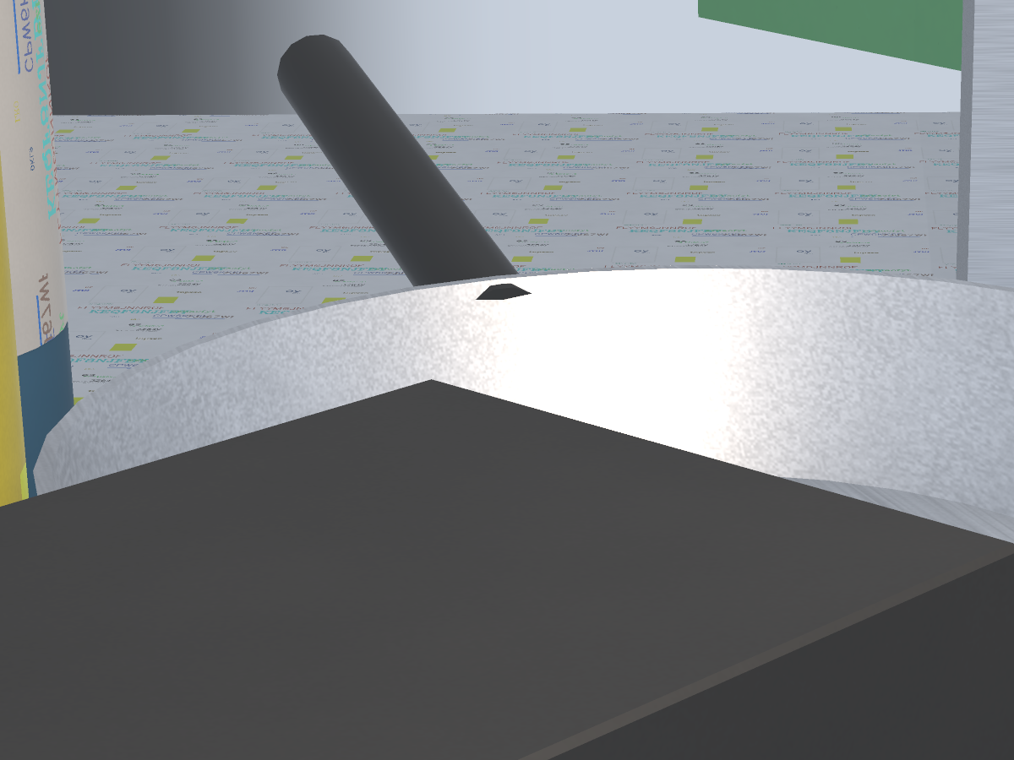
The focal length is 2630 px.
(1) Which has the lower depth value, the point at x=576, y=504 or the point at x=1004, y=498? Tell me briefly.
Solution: Going with the point at x=576, y=504.
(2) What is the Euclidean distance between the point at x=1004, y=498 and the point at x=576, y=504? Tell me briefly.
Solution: Roughly 263 mm in a straight line.
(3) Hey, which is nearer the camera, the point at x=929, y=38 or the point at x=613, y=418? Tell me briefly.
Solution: The point at x=613, y=418 sits closer.
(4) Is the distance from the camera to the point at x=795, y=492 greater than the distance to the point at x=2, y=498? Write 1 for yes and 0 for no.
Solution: 0
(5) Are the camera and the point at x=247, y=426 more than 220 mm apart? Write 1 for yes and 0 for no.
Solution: 1
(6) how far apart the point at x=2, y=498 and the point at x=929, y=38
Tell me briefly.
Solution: It's about 5031 mm.
